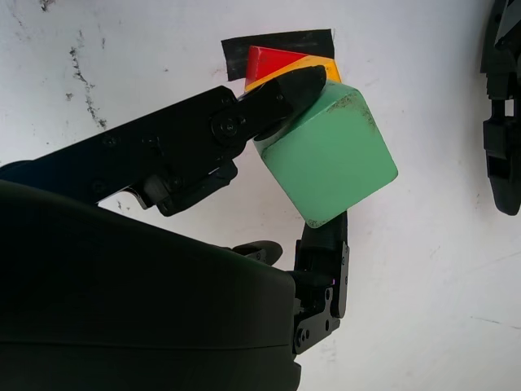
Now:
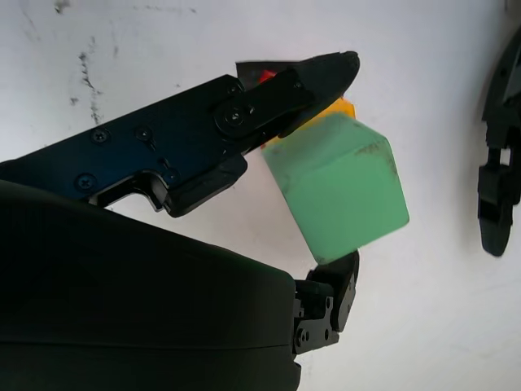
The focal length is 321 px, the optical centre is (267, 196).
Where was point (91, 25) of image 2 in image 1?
[76, 19]
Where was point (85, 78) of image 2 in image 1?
[77, 73]
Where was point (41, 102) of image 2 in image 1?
[38, 100]
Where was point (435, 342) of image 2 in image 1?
[460, 313]
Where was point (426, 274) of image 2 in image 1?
[441, 241]
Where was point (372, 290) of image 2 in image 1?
[387, 262]
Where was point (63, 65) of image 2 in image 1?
[55, 62]
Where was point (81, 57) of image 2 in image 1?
[71, 52]
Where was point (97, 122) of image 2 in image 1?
[94, 116]
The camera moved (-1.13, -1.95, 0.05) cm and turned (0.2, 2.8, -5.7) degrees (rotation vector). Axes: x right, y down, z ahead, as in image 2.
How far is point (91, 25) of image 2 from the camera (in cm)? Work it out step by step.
Same point in image 1: (76, 19)
Lens distortion: small
Corrected for the turn = (76, 19) rotated by (-0.2, -2.8, 5.7) degrees = (74, -4)
Parallax in y = -4 − 25 = -29 px
Pixels from centre = -4 − 196 = -200 px
Depth = (focal length × move down − pixels from centre × move ahead) / parallax = (321 × (-1.95) − (-200) × 0.05) / (-29) = (-625.95 − (-10)) / (-29) = -615.95 / (-29) = 21.2 cm
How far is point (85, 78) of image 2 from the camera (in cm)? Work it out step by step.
Same point in image 1: (77, 73)
Lens distortion: small
Corrected for the turn = (77, 73) rotated by (-0.2, -2.8, 5.7) degrees = (69, 51)
Parallax in y = 51 − 78 = -27 px
Pixels from centre = 51 − 196 = -145 px
Depth = (focal length × move down − pixels from centre × move ahead) / parallax = (321 × (-1.95) − (-145) × 0.05) / (-27) = (-625.95 − (-7.25)) / (-27) = -618.7 / (-27) = 22.9 cm
